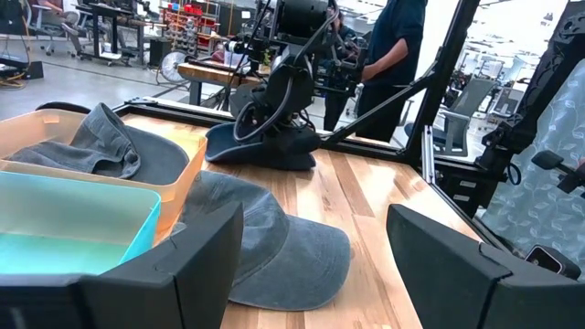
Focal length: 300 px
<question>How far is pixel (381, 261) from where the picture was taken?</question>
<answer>About 395 millimetres.</answer>
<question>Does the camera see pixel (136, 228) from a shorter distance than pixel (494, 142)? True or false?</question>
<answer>True.</answer>
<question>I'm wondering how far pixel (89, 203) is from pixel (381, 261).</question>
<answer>About 355 millimetres.</answer>
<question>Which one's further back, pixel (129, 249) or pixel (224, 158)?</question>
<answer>Pixel (224, 158).</answer>
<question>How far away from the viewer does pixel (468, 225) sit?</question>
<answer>About 537 millimetres.</answer>
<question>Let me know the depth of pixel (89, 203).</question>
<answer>About 310 millimetres.</answer>
